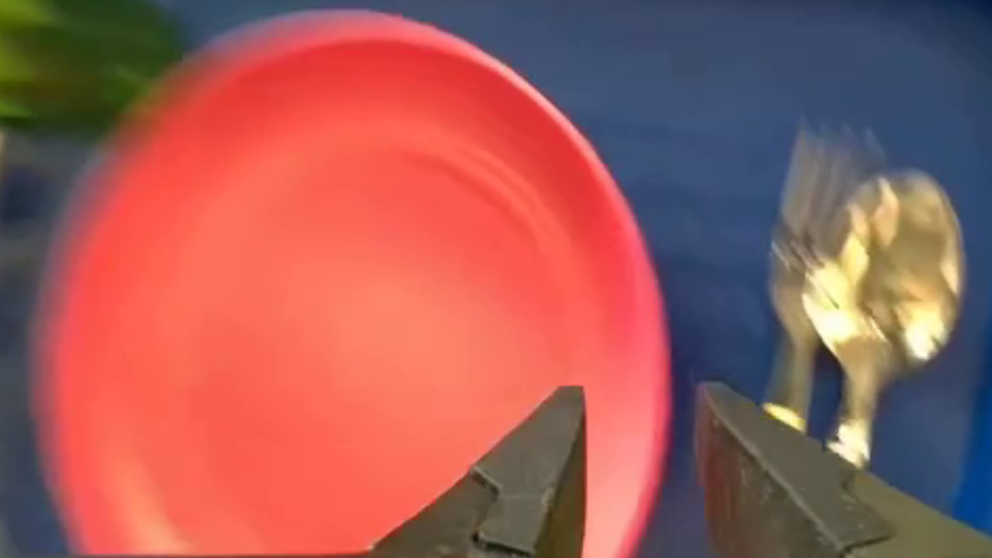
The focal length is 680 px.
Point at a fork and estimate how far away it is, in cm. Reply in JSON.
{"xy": [837, 158], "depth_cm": 22.8}
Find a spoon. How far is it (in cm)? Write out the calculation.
Position in the image: (886, 286)
Edge pixels: (810, 279), (943, 345)
Apparent size = √((943 − 810)² + (345 − 279)²) = 148 px
Physical size ≈ 4.6 cm
Depth = focal length × physical size ÷ apparent size = 680 × 4.6 ÷ 148 = 21.1 cm
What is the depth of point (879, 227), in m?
0.222
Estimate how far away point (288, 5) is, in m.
0.286
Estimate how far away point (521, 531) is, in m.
0.061
